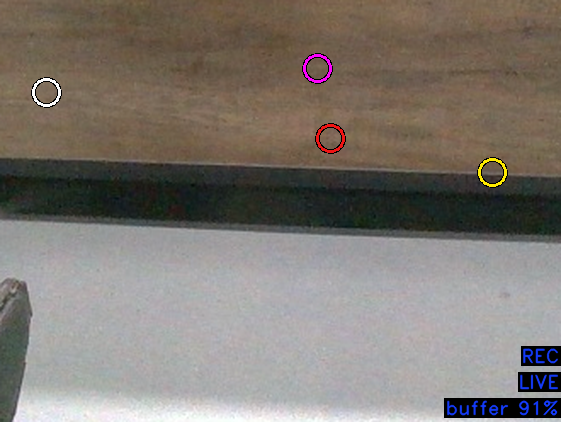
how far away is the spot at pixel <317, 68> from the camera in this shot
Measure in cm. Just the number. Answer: 77.0
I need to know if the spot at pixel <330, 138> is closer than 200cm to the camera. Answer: Yep.
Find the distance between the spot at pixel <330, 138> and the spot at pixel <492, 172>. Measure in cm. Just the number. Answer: 20.6
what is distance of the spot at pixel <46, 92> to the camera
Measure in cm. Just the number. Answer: 79.7
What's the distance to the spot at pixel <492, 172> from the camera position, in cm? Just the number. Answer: 85.0
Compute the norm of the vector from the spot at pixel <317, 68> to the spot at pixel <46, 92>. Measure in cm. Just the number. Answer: 32.6
